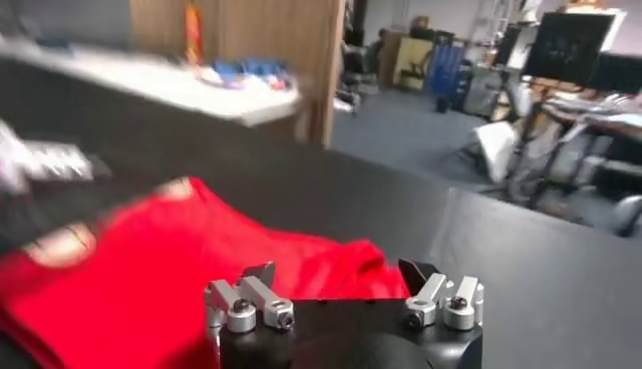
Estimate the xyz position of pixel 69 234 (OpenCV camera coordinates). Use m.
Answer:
(-0.298, 0.051, 0.384)

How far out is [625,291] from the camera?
0.353m

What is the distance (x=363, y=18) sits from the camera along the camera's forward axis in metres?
6.403

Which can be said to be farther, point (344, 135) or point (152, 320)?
point (344, 135)

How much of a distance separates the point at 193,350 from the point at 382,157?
3.219 metres

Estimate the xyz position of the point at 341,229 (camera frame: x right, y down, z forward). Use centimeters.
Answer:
(2.5, 5.2, 44.2)

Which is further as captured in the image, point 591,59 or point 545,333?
point 591,59

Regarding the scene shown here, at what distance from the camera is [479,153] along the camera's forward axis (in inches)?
135.45

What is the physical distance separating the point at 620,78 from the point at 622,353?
3.654 m

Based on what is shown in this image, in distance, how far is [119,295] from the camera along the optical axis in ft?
0.949

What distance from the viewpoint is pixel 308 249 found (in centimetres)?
36.4

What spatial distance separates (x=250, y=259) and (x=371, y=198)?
252 millimetres

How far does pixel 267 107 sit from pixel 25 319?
874 millimetres

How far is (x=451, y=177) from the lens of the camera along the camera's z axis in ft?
9.760

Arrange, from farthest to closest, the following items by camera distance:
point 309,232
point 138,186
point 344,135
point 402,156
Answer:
point 344,135, point 402,156, point 138,186, point 309,232

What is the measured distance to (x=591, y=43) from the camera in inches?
61.72

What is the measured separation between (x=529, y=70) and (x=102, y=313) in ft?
7.113

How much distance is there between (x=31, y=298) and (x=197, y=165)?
0.374 m

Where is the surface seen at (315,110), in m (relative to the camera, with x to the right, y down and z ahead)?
(-0.029, -0.301, 1.251)

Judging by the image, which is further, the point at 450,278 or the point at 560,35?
the point at 560,35

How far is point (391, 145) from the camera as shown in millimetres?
3756

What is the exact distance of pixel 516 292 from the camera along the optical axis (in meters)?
0.342

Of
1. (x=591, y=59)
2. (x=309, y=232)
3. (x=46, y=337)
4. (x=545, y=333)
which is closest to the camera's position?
(x=46, y=337)
